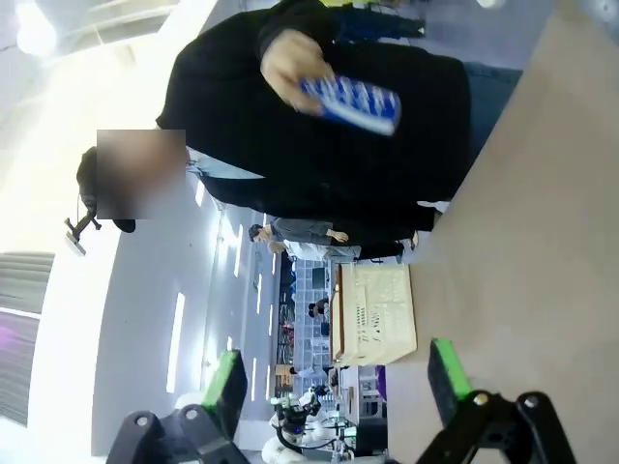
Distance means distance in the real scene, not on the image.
Judging from the image, how far is pixel (293,351) from pixel (82,99)?
5.19 meters
Work out how far pixel (56,275) is from pixel (422,403).
2.59 meters
Pixel (422,403) vs pixel (194,248): is the first one farther from the camera? Answer yes or no.
no
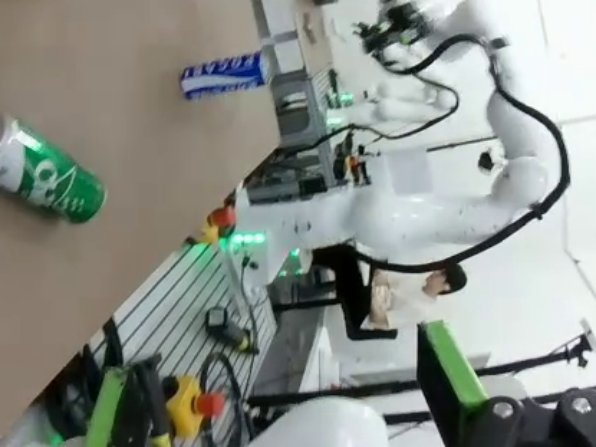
Judging from the image, how far is pixel (582,275) from pixel (516,84)?
3.65 meters
Work out how far pixel (170,153) is from pixel (157,61).
0.14 meters
Pixel (170,153) vs pixel (582,275): is the first one farther from the camera? Answer yes or no.
no
